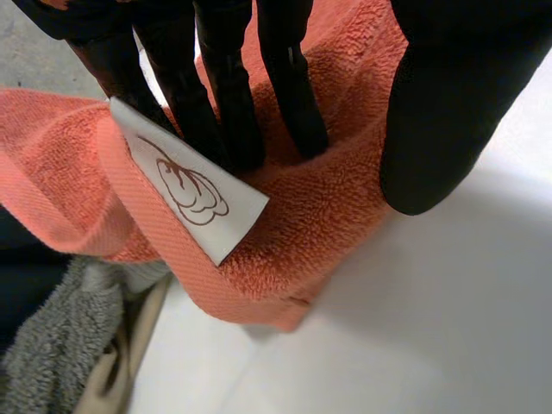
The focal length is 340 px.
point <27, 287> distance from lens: 6.4 in
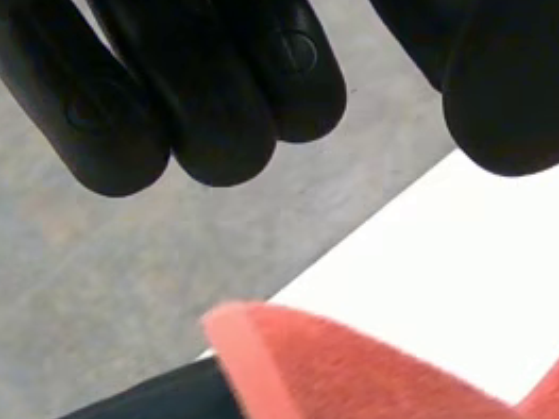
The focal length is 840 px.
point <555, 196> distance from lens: 18.9 in
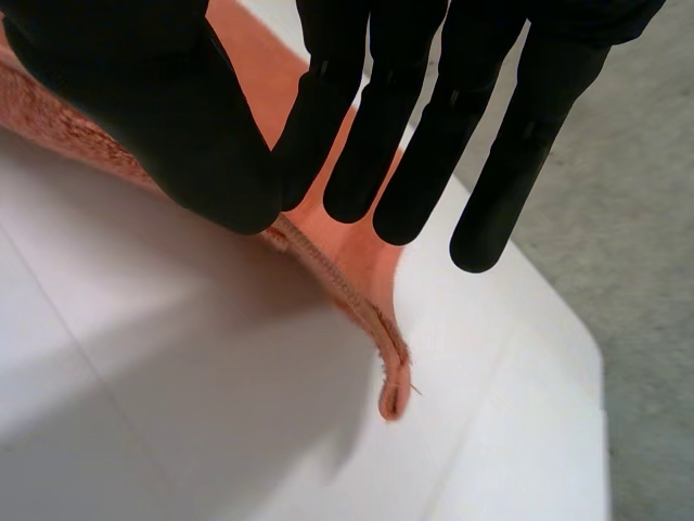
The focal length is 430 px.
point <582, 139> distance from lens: 20.7 in
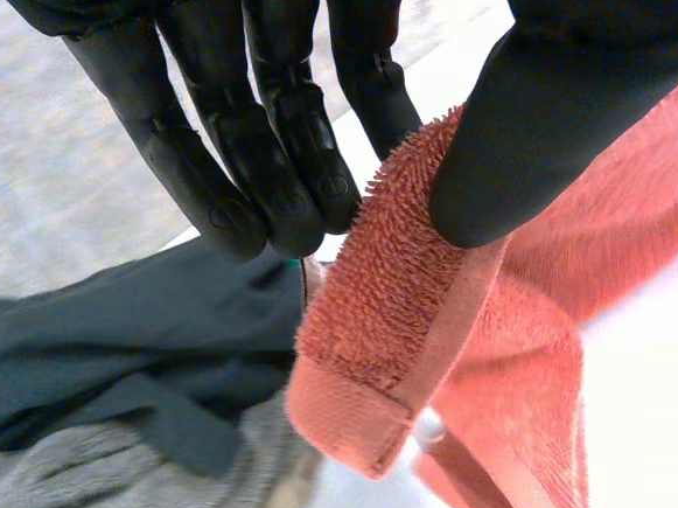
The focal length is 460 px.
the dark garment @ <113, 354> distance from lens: 10.1 in
